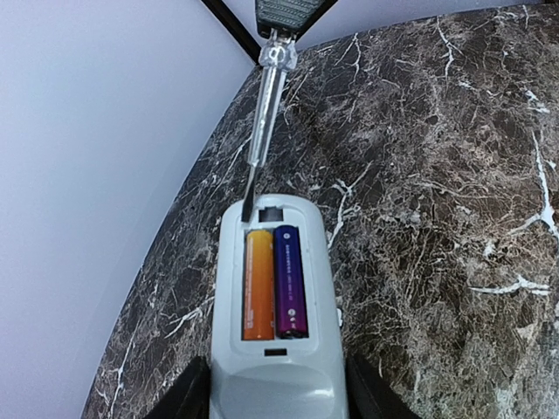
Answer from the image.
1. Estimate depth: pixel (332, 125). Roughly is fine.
42 cm
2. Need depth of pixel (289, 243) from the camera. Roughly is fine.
11 cm
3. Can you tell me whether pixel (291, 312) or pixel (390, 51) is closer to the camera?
pixel (291, 312)
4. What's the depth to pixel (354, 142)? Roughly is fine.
37 cm
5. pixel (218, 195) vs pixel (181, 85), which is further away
pixel (181, 85)
